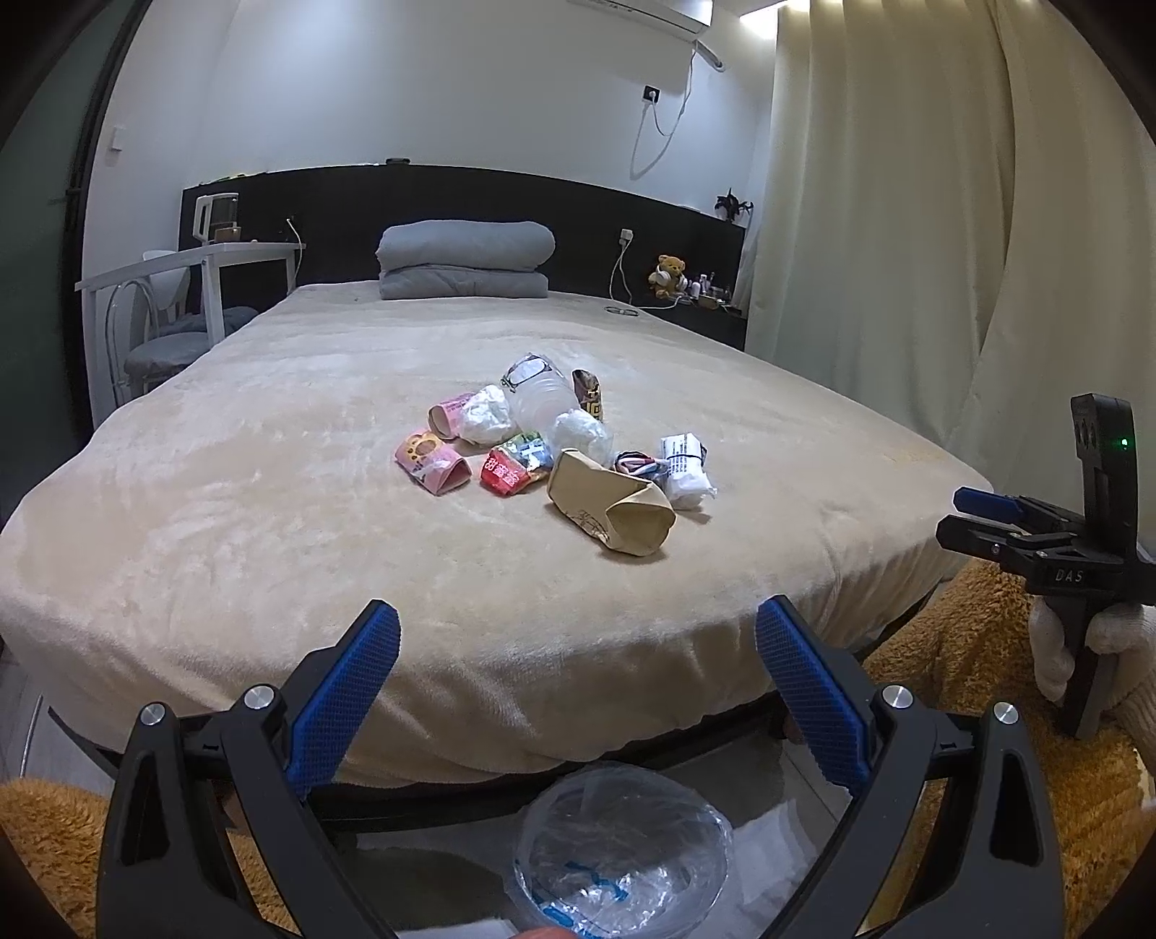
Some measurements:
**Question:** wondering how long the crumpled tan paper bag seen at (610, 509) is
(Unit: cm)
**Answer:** 9.9 cm, roughly.

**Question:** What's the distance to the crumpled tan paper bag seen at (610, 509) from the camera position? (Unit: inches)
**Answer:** 12.0 in from the camera.

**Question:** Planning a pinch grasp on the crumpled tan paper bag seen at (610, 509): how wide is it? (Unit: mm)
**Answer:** About 52 mm, judging by the image.

